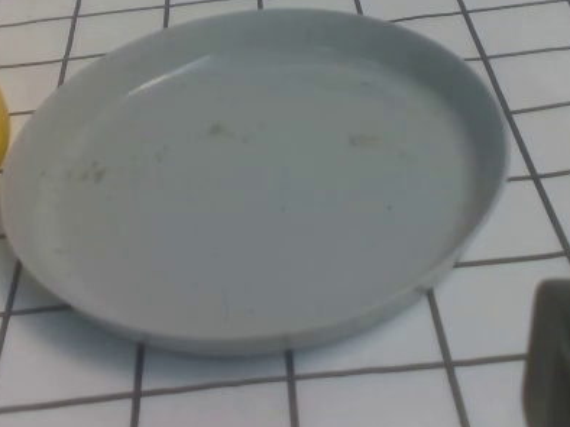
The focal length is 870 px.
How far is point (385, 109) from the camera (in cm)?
36.2
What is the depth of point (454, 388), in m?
0.264
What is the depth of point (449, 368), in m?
0.270
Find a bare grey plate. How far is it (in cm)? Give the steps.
Position in the image: (253, 181)
Opposite edges: (3, 220), (506, 143)
Span in pixels = √((506 - 3)² + (220 - 143)²) = 509 px
True span ≈ 18.4 cm
Distance from the camera = focal length · true span / span in pixels = 870 · 18.4 / 509 = 31.4 cm
